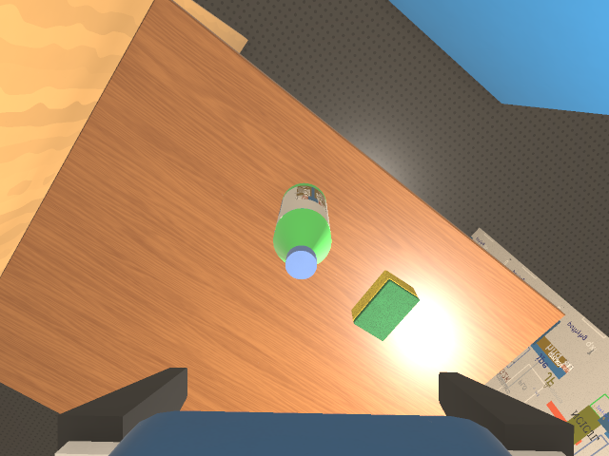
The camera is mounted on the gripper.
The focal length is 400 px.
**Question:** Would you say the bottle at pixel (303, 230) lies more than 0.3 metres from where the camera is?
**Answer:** Yes

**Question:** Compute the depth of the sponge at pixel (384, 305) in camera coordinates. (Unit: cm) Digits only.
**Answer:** 57.4

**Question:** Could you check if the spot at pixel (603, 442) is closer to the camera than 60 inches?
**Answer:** Yes

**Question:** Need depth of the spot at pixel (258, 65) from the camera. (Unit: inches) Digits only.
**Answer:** 49.8

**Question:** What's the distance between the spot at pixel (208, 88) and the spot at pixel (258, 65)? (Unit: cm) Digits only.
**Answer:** 82.8

